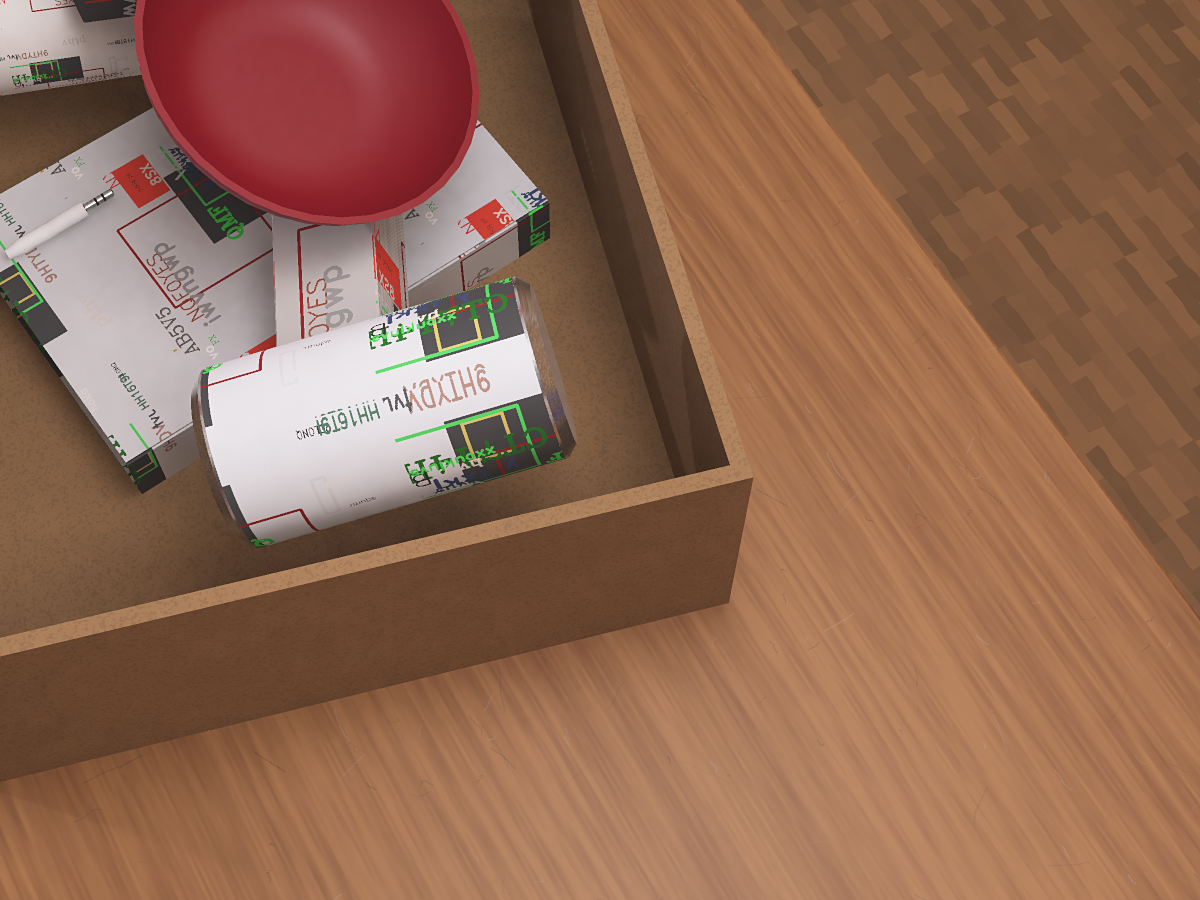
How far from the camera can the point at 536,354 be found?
2.080 feet

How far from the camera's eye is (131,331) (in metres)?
0.784

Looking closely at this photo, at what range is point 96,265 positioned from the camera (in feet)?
2.616

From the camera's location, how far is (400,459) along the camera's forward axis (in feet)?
2.100

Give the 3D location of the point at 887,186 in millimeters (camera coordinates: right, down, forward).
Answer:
(248, -227, 1641)

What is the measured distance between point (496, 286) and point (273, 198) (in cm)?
12.2

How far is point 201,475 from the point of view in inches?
31.00

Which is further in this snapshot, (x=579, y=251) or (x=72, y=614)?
(x=579, y=251)

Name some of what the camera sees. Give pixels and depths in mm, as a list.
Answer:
- can [382, 413]: 635 mm

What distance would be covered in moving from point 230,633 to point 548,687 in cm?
14.4

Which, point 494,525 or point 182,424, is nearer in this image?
point 494,525

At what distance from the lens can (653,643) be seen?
0.761m

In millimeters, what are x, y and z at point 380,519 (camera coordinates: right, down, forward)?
(-90, 28, 780)

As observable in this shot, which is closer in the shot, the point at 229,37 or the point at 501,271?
the point at 229,37

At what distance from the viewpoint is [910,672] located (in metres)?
0.756

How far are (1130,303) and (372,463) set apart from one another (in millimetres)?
1093

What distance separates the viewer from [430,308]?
652 millimetres

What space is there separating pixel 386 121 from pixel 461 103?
0.109ft
